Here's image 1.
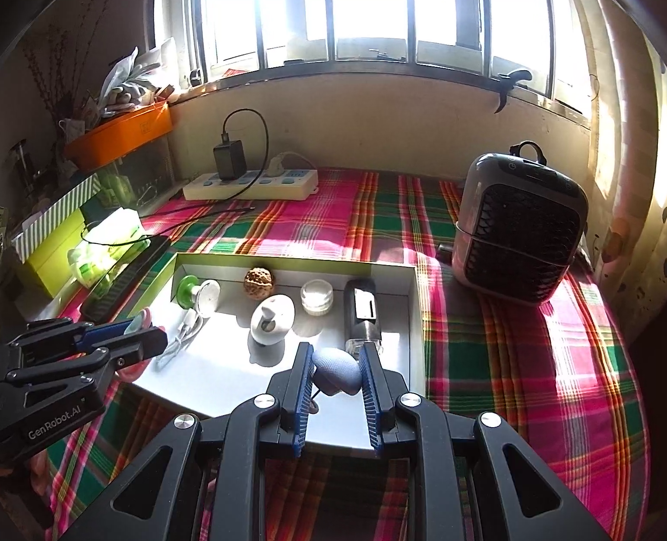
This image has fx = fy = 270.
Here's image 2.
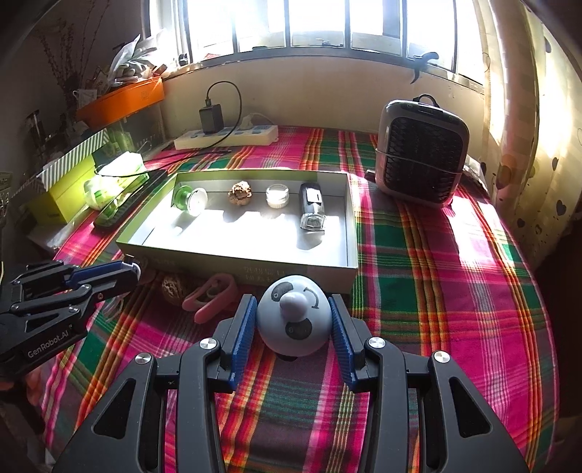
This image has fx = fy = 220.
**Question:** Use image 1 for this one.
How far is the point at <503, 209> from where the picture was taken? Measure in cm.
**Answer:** About 17 centimetres.

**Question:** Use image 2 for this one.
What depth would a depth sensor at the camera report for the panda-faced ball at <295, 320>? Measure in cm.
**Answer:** About 10 centimetres.

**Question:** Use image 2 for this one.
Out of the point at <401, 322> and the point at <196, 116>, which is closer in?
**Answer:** The point at <401, 322>.

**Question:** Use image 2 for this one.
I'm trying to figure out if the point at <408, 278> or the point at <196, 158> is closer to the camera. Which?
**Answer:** The point at <408, 278>.

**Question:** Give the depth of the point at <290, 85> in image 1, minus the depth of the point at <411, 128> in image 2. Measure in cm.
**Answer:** 20 centimetres.

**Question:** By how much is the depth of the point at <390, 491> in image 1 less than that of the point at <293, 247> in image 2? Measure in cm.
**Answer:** 11 centimetres.

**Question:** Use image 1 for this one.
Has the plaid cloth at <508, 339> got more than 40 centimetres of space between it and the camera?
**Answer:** No.

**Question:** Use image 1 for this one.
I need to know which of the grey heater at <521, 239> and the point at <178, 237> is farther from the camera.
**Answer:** The point at <178, 237>.

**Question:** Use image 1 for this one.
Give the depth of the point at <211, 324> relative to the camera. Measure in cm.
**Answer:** About 22 centimetres.

